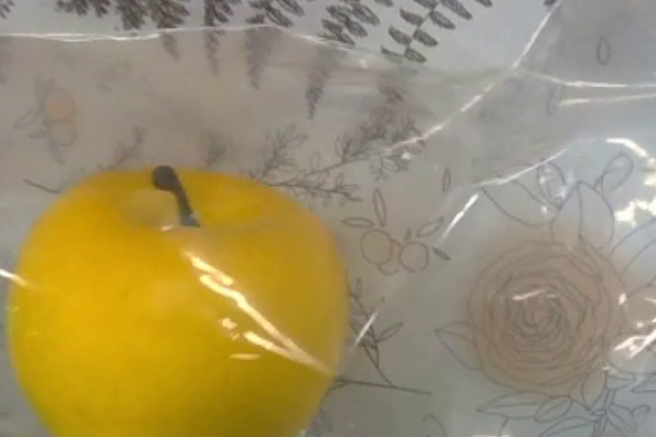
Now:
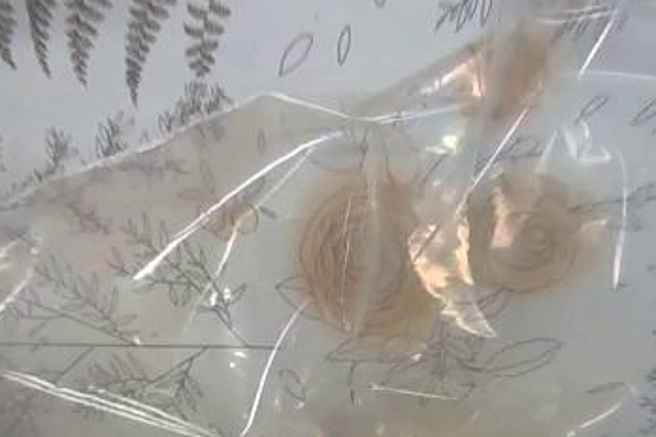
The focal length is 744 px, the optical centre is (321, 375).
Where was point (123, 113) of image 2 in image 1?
[295, 128]
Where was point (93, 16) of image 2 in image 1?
[279, 20]
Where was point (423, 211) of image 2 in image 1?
[609, 277]
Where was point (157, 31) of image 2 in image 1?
[350, 48]
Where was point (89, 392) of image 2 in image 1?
hidden
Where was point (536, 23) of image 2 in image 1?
out of view
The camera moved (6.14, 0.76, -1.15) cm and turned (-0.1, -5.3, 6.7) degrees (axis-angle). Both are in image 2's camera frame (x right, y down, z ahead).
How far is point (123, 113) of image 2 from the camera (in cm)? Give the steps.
Match in image 1: (295, 128)
Lens distortion: small
Corrected for the turn = (295, 128) rotated by (0.1, 5.3, -6.7) degrees = (335, 127)
Shift in x = 335 - 123 = 212 px
Pixels from centre = 335 - 321 = 14 px
Depth = (focal length · move right - pixels from centre · move ahead) / shift = (744 · 6.14 - 14 · (-1.15)) / 212 = (4568.16 - (-16.1)) / 212 = 4584.26 / 212 = 21.6 cm
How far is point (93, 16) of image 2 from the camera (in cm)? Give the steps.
Match in image 1: (279, 20)
Lens distortion: small
Corrected for the turn = (279, 20) rotated by (0.1, 5.3, -6.7) degrees = (307, 23)
Shift in x = 307 - 93 = 214 px
Pixels from centre = 307 - 321 = -14 px
Depth = (focal length · move right - pixels from centre · move ahead) / shift = (744 · 6.14 - (-14) · (-1.15)) / 214 = (4568.16 - 16.1) / 214 = 4552.06 / 214 = 21.3 cm
